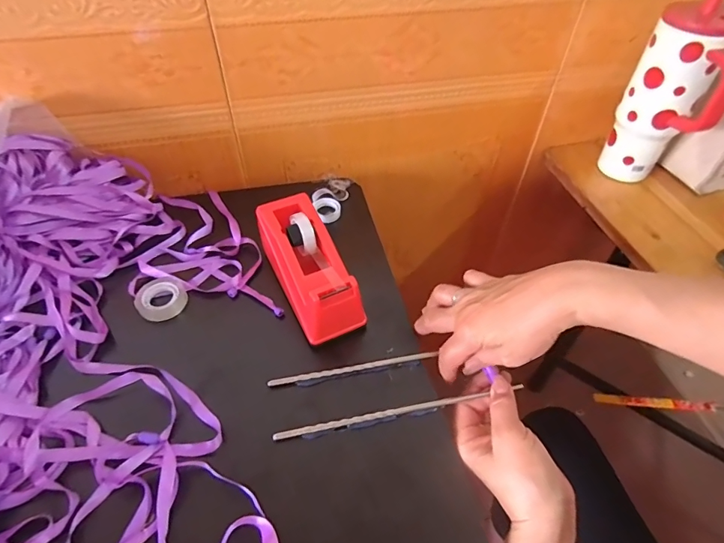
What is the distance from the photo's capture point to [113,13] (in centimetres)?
43.0

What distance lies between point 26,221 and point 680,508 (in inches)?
67.78

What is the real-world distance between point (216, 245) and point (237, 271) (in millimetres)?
45

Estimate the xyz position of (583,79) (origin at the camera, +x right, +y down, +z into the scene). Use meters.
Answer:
(0.331, -0.286, 0.639)

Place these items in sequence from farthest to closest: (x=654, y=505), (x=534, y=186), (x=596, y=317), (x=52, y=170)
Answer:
(x=654, y=505), (x=534, y=186), (x=52, y=170), (x=596, y=317)

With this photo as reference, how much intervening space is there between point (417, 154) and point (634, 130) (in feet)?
0.97

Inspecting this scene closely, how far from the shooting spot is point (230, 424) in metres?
0.37

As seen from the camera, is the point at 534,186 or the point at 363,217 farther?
the point at 534,186

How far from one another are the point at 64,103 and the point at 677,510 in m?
1.76

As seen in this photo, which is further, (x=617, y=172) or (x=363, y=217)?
(x=617, y=172)

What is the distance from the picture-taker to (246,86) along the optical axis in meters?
0.52

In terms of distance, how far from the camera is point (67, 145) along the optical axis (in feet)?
1.62

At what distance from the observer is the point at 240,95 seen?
0.52 m

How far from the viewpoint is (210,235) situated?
52.1 cm

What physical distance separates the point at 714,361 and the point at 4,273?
24.79 inches

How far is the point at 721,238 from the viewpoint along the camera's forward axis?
56.8cm

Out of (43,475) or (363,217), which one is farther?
(363,217)

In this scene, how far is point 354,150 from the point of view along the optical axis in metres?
0.62

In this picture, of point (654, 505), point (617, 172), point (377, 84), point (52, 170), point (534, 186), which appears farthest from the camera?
point (654, 505)

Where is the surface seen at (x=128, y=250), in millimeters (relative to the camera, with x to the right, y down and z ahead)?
(-266, -24, 488)

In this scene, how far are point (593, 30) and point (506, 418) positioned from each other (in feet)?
1.75

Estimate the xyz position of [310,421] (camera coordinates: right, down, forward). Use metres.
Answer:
(-0.044, 0.127, 0.364)

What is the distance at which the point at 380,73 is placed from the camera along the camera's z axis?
552mm
